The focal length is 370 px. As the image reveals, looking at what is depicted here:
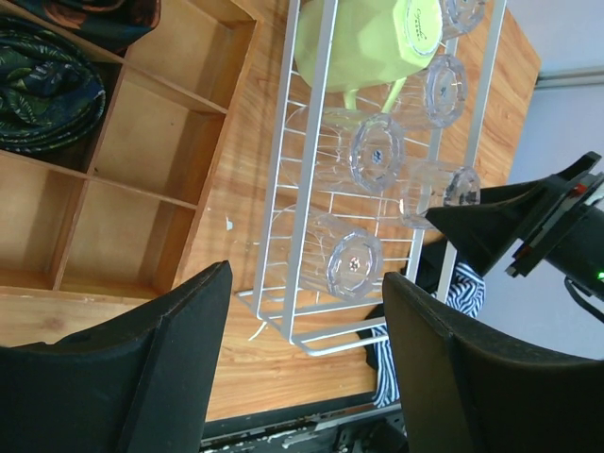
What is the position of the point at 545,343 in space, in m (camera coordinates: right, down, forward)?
(0.485, 0.233, 0.742)

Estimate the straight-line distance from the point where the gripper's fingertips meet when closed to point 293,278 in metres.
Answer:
0.163

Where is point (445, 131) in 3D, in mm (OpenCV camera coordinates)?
(226, -161, 600)

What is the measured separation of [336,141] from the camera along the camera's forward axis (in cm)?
30.4

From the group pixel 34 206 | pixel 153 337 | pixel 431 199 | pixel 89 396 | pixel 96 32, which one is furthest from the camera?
pixel 431 199

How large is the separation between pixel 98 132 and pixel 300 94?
0.221 meters

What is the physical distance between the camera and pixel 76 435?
0.189ft

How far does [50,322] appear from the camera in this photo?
0.295 m

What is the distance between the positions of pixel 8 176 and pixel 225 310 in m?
0.226

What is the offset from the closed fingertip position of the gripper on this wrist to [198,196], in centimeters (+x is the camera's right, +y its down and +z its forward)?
(-9.0, -4.6, 15.8)

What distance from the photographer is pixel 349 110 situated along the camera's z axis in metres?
0.319

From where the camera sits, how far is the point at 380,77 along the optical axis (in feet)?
0.990

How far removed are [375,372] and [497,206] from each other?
16.00 inches

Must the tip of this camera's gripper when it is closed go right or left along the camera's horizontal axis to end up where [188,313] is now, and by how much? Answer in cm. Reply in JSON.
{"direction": "left", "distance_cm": 3.1}

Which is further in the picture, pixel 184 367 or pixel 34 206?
pixel 34 206

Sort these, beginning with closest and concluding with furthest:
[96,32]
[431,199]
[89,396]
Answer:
[89,396] < [96,32] < [431,199]

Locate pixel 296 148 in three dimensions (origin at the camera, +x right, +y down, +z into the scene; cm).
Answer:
(-1.2, -9.1, 41.6)

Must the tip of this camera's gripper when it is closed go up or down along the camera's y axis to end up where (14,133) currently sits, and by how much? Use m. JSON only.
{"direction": "up", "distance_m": 0.075}

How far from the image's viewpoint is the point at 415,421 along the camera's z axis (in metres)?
0.102

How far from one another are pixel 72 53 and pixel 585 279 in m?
0.395

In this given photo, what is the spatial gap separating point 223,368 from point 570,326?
26.95 inches

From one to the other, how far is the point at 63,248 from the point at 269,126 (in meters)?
0.223

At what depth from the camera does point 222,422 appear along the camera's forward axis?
17.11 inches

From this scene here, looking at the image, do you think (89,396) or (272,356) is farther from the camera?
(272,356)

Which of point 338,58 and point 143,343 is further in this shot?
point 338,58

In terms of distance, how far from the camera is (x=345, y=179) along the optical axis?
30.8 centimetres

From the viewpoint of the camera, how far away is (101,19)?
212 mm
